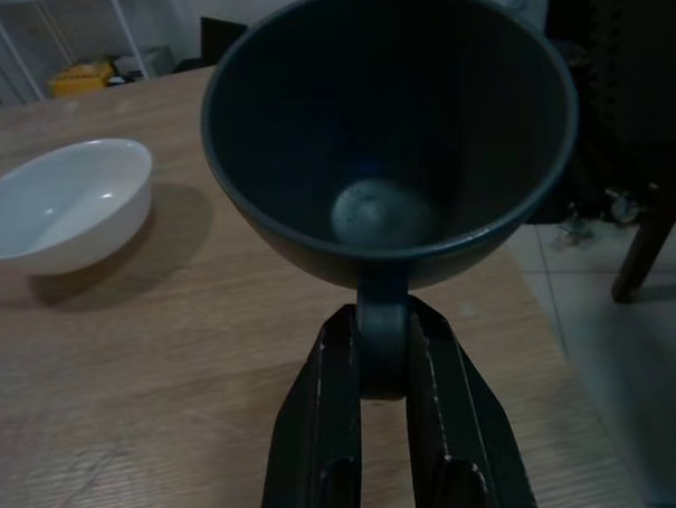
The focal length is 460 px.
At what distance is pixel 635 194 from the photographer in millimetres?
1095

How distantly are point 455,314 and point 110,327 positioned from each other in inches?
8.62

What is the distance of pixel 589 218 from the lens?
3.802ft

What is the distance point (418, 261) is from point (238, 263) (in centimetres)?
25.2

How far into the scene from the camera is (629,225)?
113.3cm

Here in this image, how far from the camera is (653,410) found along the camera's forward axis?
0.851m

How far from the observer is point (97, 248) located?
31.1 centimetres

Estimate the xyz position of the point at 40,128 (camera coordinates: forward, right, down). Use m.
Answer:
(0.563, -0.361, -0.153)

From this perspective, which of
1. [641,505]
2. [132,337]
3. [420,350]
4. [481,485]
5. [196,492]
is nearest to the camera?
[481,485]

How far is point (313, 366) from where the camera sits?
8.3cm

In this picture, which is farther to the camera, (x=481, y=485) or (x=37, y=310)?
(x=37, y=310)

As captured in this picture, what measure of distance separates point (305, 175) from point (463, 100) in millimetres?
52

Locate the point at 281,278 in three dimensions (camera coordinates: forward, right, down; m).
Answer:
(0.304, -0.037, 0.016)

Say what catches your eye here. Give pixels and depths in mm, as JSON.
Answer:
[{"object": "white bowl", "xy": [63, 203], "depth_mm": 390}]

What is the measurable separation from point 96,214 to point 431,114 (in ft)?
1.123

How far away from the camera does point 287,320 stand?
278 millimetres

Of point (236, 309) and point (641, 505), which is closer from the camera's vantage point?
point (641, 505)

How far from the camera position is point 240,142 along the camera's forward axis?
115mm
